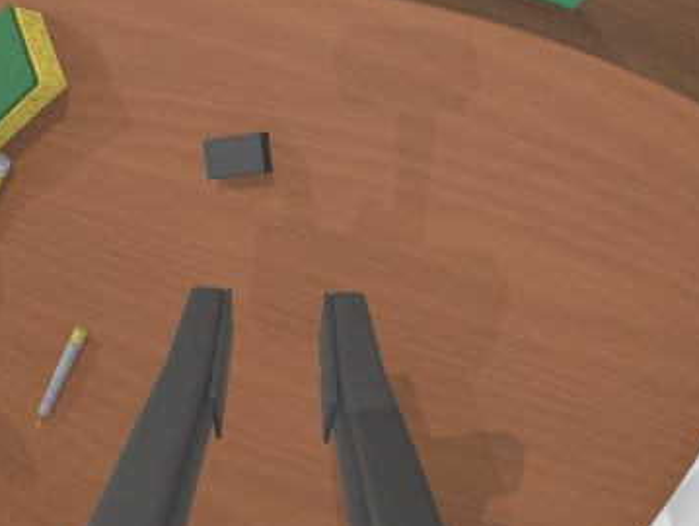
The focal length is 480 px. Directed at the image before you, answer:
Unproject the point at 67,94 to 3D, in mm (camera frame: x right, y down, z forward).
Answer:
(-168, -105, 246)

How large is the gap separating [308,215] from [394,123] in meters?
0.061

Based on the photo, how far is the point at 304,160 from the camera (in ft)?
0.761

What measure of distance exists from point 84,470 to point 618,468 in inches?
14.81

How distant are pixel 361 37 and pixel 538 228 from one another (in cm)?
12.2

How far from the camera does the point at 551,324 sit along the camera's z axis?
0.228 meters

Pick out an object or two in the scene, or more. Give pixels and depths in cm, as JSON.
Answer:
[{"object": "block", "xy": [238, 156], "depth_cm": 22.4}, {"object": "pen", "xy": [61, 373], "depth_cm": 28.3}]

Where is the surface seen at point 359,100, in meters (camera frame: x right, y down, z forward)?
(0.006, -0.077, 0.221)

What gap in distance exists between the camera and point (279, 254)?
245 mm

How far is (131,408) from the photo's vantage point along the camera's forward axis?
28.8cm

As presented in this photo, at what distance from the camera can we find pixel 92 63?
23.8 centimetres

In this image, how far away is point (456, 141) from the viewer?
0.218 meters

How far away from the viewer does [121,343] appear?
0.277 metres

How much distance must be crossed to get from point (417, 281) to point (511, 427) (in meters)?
0.097

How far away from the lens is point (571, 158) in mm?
209
